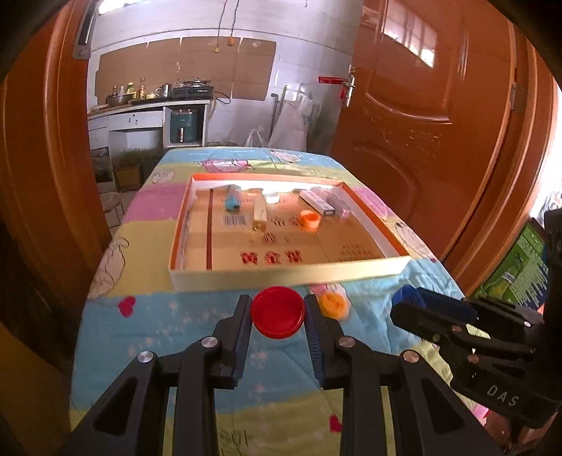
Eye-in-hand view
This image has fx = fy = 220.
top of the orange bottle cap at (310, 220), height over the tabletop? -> 1.8 centimeters.
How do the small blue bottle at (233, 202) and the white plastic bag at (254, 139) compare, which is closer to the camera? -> The small blue bottle.
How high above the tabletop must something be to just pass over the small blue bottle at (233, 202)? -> 1.9 centimeters.
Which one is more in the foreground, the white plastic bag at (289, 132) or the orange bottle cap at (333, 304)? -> The orange bottle cap.
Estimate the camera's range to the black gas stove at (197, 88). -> 115.5 centimeters.
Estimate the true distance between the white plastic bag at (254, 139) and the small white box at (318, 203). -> 109.6 centimeters.
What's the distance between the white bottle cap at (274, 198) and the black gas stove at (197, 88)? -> 143.1 centimeters.
